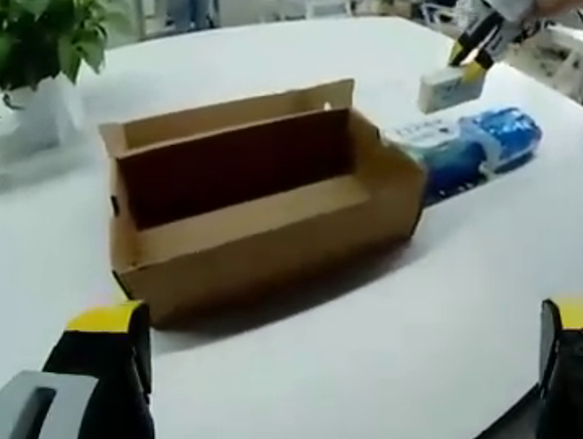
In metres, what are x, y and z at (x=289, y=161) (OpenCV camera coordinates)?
(-0.002, -0.070, 0.417)

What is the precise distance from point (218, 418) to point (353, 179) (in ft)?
1.07

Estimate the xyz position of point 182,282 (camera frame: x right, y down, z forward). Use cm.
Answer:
(-8.8, 5.2, 26.6)

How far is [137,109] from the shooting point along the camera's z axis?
1.950ft

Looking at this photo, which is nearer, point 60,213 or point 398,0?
point 60,213

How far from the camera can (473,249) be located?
0.35m

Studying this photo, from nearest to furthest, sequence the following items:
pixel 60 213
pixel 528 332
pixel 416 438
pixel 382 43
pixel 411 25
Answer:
pixel 416 438
pixel 528 332
pixel 60 213
pixel 382 43
pixel 411 25

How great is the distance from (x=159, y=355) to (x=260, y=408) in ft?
0.33

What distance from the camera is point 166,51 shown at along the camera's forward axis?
844mm

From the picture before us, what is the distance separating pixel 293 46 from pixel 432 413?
881mm

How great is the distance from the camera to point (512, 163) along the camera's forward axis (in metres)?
0.46

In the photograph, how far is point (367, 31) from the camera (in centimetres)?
97.4

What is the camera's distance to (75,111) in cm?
52.7

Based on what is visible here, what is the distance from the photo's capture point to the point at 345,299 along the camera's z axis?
321mm

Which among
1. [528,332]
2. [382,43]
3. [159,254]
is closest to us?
[528,332]

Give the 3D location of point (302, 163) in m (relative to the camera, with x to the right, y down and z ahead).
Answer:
(0.014, -0.070, 0.426)

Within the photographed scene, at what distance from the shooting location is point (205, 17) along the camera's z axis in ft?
8.31

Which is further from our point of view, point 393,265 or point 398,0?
point 398,0

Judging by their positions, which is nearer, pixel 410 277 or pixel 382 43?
pixel 410 277

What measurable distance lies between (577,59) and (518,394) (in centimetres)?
251.7

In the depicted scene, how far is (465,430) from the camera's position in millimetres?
218

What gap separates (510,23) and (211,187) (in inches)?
17.76

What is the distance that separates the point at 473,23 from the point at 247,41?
2.175 ft
